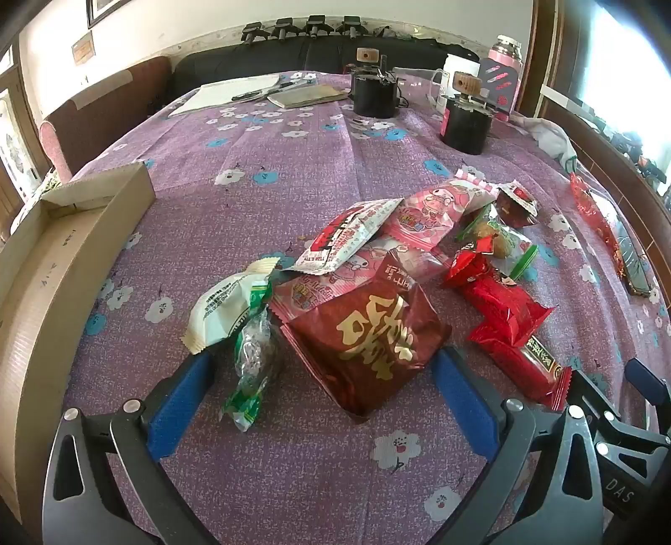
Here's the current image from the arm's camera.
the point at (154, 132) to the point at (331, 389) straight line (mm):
432
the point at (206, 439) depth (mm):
87
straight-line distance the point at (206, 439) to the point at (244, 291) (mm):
70
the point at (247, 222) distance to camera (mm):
162
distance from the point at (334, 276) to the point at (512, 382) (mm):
110
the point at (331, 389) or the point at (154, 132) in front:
point at (331, 389)
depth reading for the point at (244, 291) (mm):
112
